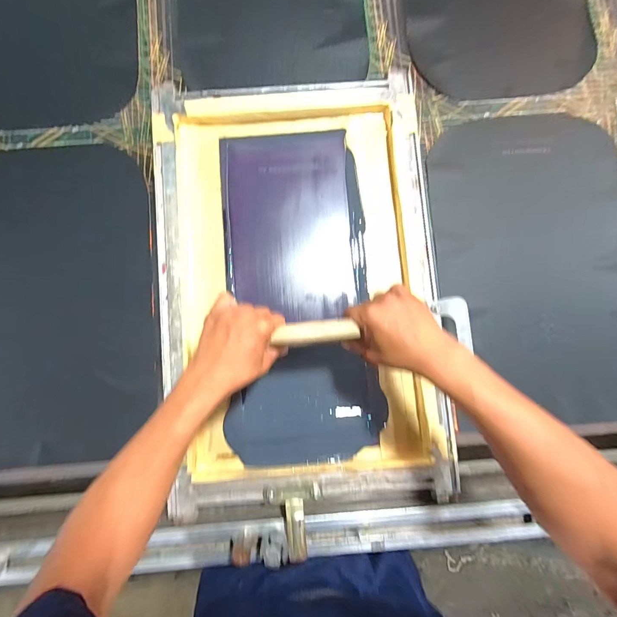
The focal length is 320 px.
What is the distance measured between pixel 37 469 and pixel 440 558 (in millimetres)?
1462

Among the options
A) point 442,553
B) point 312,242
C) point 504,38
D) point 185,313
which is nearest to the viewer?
point 185,313

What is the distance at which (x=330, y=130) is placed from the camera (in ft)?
1.78

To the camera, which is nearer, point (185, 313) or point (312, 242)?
point (185, 313)

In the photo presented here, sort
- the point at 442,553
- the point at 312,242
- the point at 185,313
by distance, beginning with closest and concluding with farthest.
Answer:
the point at 185,313, the point at 312,242, the point at 442,553

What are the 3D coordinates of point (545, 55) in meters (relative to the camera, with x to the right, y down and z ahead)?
(0.397, -0.429, 0.570)

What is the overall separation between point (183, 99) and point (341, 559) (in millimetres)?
713

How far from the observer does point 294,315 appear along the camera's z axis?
1.692 ft

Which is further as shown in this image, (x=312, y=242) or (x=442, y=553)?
(x=442, y=553)

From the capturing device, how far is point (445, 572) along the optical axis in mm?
1318

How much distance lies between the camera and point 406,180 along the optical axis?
1.682ft

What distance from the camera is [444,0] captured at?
58.7 centimetres

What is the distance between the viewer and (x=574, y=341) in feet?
1.80

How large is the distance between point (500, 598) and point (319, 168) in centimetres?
173.5

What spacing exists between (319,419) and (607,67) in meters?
0.75

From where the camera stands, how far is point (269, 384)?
1.634 feet

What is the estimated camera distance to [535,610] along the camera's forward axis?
1.32 metres

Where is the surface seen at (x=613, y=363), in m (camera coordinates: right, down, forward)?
(0.466, 0.084, 0.533)

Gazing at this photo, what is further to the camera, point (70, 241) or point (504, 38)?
point (504, 38)

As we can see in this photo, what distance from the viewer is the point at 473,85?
0.58 m

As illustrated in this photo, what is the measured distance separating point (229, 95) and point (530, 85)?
19.75 inches

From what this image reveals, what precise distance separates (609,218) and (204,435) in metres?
0.75

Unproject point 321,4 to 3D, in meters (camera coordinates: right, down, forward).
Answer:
(0.019, -0.536, 0.559)
